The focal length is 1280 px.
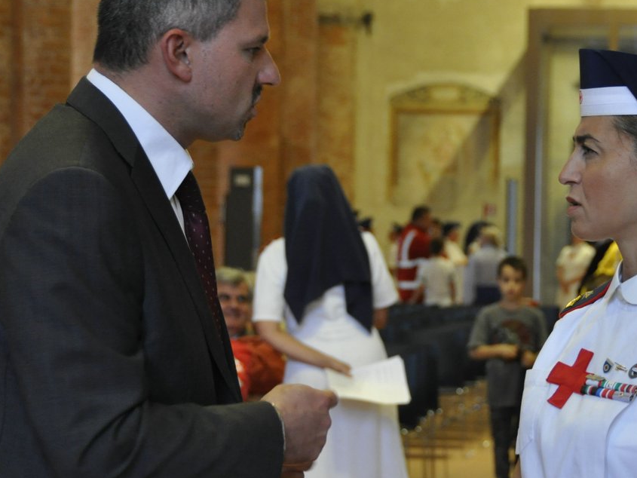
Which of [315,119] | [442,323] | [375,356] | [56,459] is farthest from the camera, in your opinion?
[315,119]

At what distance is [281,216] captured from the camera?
17784 millimetres

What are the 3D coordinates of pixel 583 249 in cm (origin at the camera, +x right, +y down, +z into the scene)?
(335, 14, 1605)

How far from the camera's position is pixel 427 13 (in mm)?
25312

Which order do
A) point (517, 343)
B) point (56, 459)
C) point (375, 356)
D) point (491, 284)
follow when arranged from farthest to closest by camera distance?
point (491, 284) > point (517, 343) > point (375, 356) > point (56, 459)

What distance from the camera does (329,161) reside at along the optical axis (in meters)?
24.6

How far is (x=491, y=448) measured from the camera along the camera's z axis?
1315 cm

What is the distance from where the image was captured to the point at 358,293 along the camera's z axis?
21.4ft

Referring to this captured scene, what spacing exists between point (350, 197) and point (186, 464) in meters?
23.8

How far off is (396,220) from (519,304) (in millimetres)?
15750

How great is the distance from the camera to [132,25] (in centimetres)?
212

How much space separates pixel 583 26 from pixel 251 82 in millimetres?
20351

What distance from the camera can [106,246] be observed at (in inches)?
76.0

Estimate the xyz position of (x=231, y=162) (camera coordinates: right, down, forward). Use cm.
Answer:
(-107, -94, 1599)

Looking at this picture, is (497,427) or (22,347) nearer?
(22,347)

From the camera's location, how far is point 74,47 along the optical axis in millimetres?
11352

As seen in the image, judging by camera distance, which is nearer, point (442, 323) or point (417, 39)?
point (442, 323)

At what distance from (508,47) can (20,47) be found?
15.6 meters

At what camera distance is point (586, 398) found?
223 cm

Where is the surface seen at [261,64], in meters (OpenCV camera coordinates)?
(-0.09, -0.29, 2.18)

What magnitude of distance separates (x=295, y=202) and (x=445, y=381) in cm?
623

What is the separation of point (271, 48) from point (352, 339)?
9747 millimetres

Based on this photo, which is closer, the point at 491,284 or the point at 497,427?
the point at 497,427
